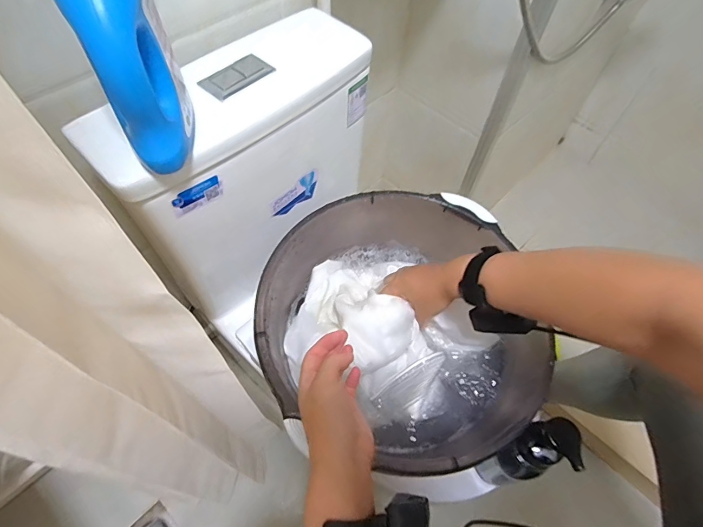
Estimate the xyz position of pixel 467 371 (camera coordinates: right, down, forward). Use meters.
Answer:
(0.162, 0.152, 0.580)

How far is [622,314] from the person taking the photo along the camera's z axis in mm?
308

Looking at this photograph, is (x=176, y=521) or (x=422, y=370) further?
(x=176, y=521)

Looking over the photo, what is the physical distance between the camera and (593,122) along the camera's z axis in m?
1.45

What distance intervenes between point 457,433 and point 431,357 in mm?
100

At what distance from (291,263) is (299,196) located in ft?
0.36

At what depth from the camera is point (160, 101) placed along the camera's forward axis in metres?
0.36

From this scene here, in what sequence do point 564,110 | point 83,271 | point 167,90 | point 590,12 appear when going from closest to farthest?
point 83,271 → point 167,90 → point 590,12 → point 564,110

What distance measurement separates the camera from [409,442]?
53.4cm

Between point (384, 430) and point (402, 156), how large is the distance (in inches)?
31.16

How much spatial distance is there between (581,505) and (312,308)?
0.70m

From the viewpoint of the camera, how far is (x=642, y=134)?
1391 millimetres

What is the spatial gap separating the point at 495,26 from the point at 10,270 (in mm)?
818

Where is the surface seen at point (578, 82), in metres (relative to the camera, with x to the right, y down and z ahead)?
(0.768, -0.614, 1.398)

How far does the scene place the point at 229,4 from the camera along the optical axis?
0.55m

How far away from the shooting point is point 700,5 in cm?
109.4

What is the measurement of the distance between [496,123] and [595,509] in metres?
0.81

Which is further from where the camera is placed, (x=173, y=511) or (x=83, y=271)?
(x=173, y=511)

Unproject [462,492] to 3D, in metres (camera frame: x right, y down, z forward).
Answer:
(0.148, 0.305, 0.550)

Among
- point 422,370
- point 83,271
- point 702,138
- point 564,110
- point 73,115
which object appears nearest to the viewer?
point 83,271

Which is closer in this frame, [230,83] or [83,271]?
[83,271]

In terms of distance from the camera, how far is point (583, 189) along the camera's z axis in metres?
1.57

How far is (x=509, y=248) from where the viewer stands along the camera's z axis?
57.5cm
